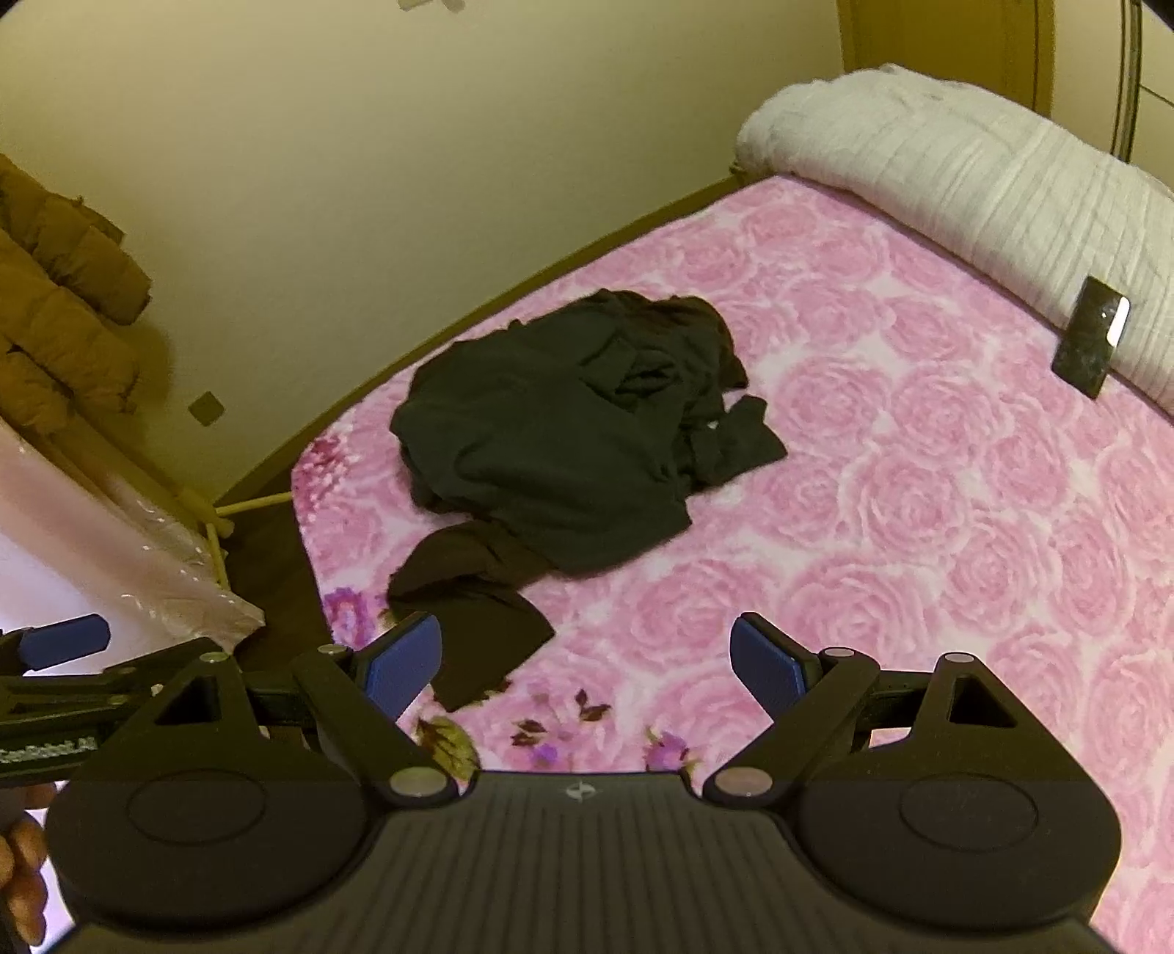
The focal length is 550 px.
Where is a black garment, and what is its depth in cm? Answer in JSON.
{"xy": [572, 428], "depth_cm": 46.9}
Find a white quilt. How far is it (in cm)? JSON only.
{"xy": [955, 160], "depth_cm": 54.3}
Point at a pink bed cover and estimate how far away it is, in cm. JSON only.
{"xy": [952, 498], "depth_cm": 44.8}
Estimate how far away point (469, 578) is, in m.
0.487
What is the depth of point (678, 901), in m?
0.039
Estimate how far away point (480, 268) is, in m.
1.669
